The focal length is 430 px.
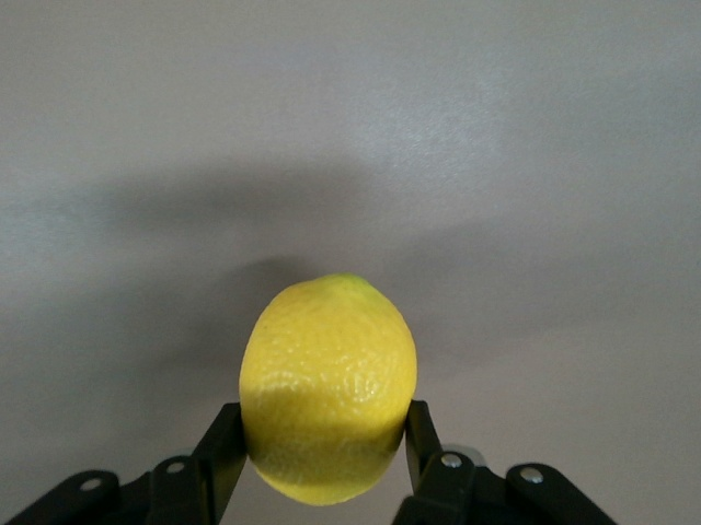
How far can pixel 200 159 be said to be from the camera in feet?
0.714

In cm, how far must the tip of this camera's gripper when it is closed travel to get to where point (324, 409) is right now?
4.2

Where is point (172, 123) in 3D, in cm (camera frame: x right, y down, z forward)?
(-9.2, -7.2, 21.4)

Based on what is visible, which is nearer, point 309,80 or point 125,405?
point 309,80

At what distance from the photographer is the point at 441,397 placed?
0.251 metres

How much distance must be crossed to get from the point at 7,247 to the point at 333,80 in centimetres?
19.3

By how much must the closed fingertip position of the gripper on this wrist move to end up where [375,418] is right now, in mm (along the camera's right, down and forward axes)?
(18, -12, -33)

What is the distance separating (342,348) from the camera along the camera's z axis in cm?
12.9

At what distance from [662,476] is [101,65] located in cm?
40.3

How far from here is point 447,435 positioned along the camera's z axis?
10.11 inches

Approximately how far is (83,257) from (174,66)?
11.2cm

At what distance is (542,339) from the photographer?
0.246 meters

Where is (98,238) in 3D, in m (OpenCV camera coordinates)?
(-0.136, -0.014, 0.224)

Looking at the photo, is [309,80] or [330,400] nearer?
[330,400]

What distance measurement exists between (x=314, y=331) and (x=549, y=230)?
16.2 cm

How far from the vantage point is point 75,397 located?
0.795 feet

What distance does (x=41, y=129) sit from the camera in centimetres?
21.2

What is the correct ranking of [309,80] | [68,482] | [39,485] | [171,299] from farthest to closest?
[39,485] > [171,299] > [309,80] > [68,482]

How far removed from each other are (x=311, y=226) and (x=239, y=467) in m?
0.123

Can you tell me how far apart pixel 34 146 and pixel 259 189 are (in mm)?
115

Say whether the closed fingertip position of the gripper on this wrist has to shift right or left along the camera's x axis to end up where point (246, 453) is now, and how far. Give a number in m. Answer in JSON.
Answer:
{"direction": "left", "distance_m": 0.026}

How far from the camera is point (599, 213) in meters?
0.232

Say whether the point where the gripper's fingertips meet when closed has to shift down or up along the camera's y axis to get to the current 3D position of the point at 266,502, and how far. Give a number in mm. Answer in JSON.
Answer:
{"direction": "down", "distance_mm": 89}

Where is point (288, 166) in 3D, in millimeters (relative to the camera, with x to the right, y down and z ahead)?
(-34, -51, 220)

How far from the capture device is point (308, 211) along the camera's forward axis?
22.5 centimetres

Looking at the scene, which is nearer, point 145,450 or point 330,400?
point 330,400

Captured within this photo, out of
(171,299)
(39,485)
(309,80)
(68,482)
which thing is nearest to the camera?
(68,482)
